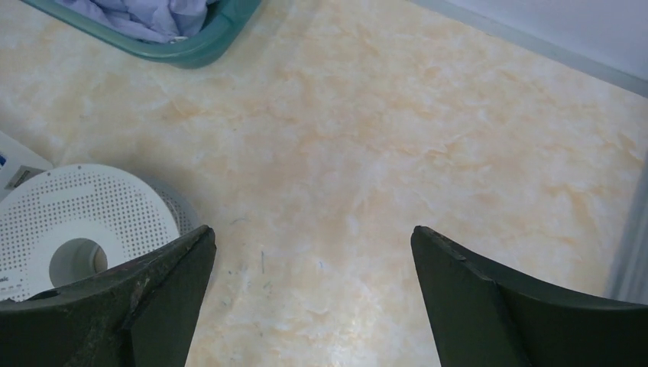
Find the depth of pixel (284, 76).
406 mm
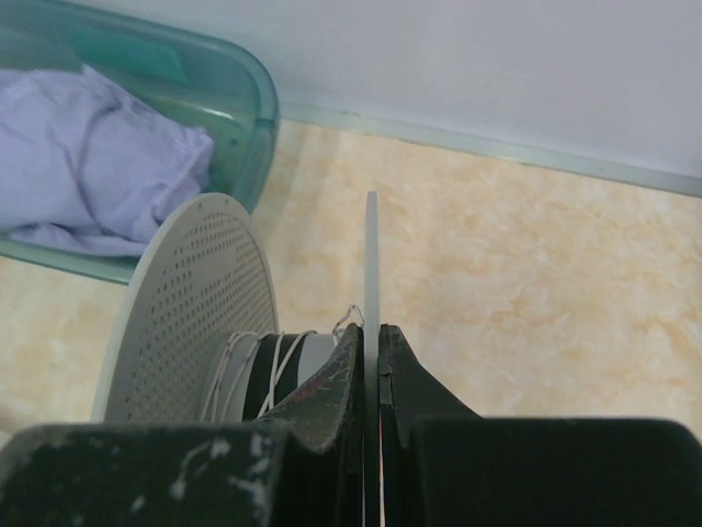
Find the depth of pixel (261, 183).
439 mm
